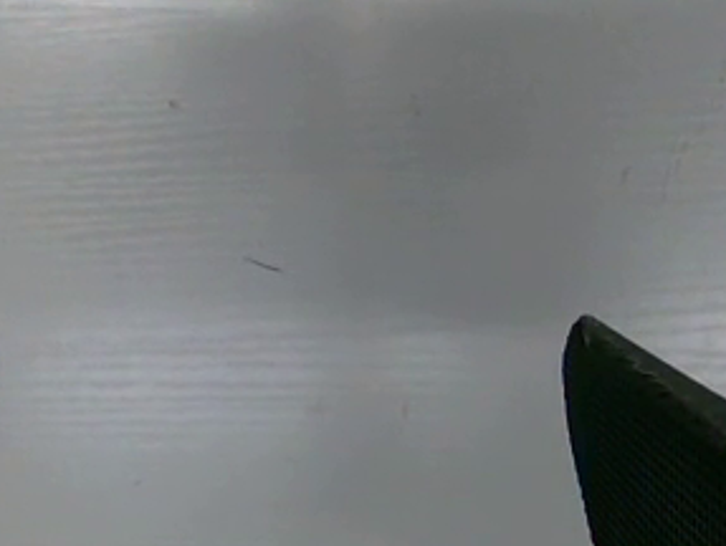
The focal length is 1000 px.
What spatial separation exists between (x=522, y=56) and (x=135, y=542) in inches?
8.07

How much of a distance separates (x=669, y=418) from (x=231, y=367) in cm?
22.9

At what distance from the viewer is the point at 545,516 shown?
1.138 feet

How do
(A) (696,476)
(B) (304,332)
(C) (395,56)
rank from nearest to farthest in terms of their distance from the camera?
(A) (696,476), (C) (395,56), (B) (304,332)

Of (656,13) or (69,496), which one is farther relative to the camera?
(69,496)

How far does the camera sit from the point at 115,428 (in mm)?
326

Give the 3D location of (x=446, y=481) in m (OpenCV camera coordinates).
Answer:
(0.028, 0.070, 0.340)

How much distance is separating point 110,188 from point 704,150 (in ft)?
0.599

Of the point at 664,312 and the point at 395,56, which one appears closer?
the point at 395,56

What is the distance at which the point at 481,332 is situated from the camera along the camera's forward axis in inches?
12.72

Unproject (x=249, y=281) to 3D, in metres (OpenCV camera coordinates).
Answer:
(-0.036, 0.003, 0.313)

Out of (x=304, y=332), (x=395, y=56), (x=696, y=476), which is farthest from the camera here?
(x=304, y=332)

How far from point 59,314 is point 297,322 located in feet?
0.248

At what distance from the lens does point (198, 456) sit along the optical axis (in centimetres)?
33.1

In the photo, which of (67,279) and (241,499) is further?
(241,499)

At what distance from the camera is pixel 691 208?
314 mm

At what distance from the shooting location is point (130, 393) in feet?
1.058

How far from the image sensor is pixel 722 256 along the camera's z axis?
1.050 ft

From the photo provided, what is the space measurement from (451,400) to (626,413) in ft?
0.695

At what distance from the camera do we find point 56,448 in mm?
327

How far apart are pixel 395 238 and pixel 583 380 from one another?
177mm

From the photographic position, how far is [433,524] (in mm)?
345

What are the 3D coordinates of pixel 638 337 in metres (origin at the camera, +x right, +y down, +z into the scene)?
(0.089, 0.021, 0.327)
